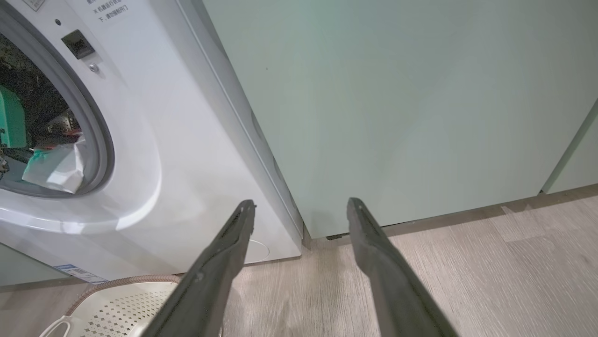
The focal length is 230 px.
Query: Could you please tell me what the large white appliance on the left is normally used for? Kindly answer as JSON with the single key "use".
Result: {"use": "washing clothes"}
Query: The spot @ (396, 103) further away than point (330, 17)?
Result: yes
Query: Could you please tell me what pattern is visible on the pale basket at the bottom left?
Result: Rows of small holes
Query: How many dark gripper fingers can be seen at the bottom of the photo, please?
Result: Two fingers
